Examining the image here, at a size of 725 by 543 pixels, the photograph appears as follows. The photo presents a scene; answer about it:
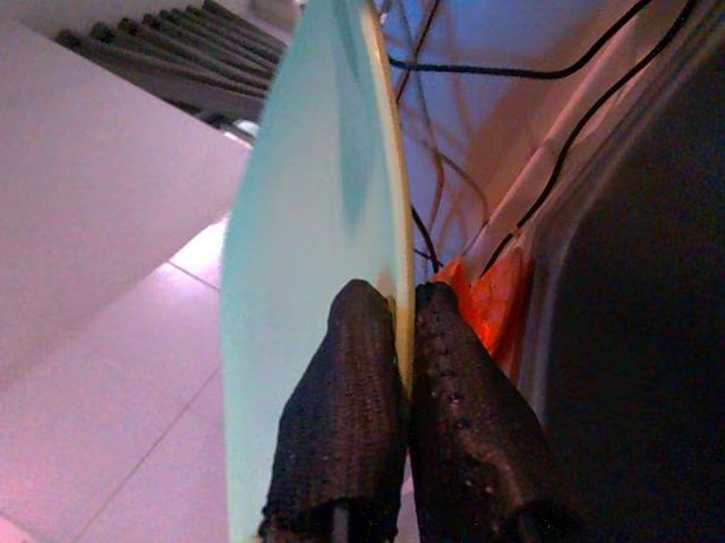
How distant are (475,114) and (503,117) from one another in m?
0.030

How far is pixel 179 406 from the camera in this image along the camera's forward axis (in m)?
0.888

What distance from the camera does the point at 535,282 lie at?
1.243 ft

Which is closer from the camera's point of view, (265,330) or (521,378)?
(265,330)

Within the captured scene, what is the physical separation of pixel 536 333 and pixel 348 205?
0.238 m

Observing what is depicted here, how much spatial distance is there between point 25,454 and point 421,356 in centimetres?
95.7

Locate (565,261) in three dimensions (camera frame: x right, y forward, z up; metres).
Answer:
(0.164, 0.365, 0.002)

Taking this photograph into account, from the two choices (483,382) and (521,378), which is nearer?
(483,382)

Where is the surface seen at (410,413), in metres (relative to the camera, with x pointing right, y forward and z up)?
(0.007, 0.071, -0.024)

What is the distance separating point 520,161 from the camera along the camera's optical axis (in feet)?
1.626

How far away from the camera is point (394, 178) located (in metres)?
0.080

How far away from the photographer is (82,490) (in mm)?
756

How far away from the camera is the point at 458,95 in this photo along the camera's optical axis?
47.5cm

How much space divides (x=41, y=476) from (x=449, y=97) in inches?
34.39

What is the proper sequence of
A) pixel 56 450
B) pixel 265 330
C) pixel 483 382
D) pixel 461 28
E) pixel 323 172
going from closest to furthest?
pixel 483 382 → pixel 323 172 → pixel 265 330 → pixel 461 28 → pixel 56 450

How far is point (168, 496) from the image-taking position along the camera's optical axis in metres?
0.790

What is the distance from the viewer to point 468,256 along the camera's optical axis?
57.6cm

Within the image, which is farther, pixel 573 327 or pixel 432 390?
pixel 573 327

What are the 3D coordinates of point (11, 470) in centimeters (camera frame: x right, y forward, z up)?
(-58.6, 74.3, -34.4)

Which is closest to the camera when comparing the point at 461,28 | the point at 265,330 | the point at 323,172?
the point at 323,172

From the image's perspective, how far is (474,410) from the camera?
0.062 m

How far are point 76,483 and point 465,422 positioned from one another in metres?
0.930

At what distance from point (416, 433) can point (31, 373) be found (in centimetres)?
101.5
